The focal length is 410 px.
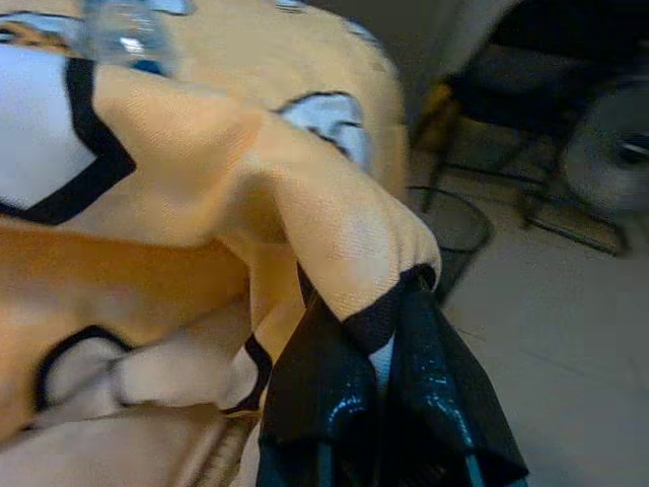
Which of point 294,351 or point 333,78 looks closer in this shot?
point 294,351

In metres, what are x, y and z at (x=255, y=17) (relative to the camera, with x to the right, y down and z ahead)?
(-0.093, -0.288, 0.520)

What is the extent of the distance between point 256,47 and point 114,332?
0.392m

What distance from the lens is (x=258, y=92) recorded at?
0.367 m

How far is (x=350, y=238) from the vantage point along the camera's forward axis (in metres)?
0.069

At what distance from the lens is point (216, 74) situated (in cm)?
36.9

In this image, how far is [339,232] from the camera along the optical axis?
0.229 feet

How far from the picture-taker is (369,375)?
6.3cm

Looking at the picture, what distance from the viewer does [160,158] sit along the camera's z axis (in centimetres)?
8.8

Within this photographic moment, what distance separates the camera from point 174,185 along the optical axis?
92mm

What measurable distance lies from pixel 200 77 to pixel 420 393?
0.360 metres

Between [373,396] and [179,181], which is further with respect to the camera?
[179,181]

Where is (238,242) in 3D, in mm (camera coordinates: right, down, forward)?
(-22, 0, 103)

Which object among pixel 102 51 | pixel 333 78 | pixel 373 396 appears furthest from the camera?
pixel 333 78

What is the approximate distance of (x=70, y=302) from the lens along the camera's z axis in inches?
5.03

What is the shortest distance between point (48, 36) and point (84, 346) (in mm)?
328

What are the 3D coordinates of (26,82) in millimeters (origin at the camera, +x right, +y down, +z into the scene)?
(-61, -33, 83)

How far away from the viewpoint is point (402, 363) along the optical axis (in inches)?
2.46

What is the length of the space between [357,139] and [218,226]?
357 mm

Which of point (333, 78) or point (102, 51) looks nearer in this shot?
point (102, 51)

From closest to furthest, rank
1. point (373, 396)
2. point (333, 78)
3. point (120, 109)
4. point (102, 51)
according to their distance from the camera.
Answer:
point (373, 396), point (120, 109), point (102, 51), point (333, 78)

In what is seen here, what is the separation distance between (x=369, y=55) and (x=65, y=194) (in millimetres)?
581
